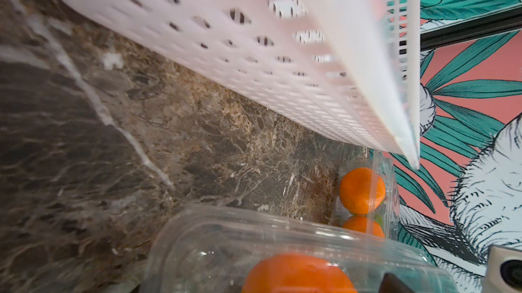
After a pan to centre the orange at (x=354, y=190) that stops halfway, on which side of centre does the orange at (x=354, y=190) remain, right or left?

right

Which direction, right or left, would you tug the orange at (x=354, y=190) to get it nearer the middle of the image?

left

